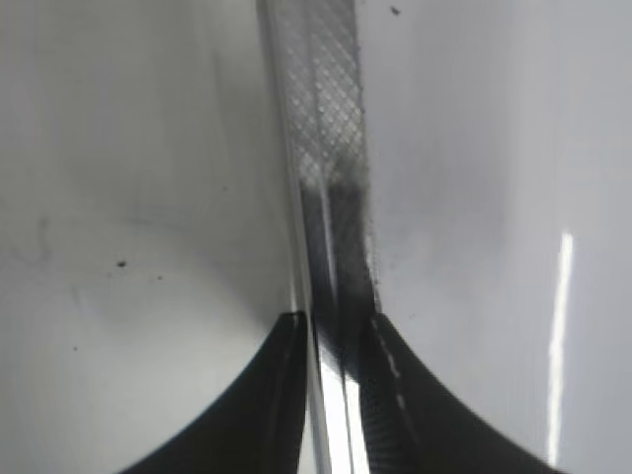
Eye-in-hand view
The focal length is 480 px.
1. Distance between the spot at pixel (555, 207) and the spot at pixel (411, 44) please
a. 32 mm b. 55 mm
b.
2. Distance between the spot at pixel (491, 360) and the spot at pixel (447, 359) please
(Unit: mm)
13 mm
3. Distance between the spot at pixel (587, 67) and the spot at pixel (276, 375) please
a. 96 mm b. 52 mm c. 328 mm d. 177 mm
a.
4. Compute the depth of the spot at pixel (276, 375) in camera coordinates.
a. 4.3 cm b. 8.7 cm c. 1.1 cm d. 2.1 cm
b.
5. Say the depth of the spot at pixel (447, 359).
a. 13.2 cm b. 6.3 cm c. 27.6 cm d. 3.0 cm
a.
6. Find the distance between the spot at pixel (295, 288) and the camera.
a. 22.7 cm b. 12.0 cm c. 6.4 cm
b.
